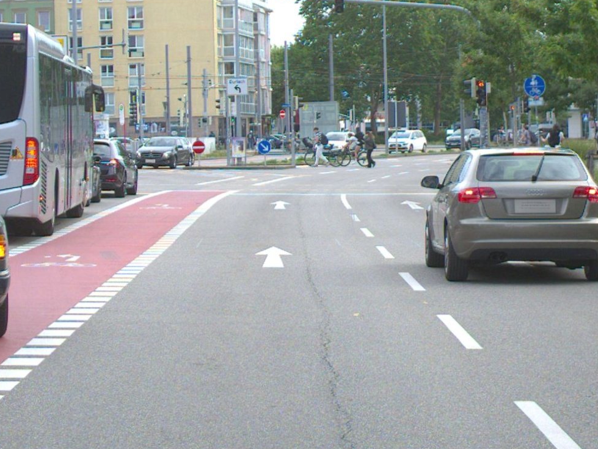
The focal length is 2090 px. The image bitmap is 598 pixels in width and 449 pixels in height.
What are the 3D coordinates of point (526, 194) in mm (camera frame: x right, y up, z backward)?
(2331, 310, -21471)

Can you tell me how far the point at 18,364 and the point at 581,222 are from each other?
8967mm

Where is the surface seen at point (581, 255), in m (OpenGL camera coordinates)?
(2.89, -0.31, -21.44)

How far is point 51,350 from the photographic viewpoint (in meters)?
14.9

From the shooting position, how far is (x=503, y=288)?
21.3m

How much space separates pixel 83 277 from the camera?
74.0 feet

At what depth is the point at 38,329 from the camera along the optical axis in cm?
1640

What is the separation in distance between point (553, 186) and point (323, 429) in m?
10.8

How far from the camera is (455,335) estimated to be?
16.2 metres

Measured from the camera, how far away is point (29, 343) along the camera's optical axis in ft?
50.3

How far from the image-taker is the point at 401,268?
2474 centimetres

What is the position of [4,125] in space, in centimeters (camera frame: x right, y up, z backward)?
(-418, 141, -2970)

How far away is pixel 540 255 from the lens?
21423mm

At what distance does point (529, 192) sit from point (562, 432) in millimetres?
10796

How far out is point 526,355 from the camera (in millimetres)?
14705
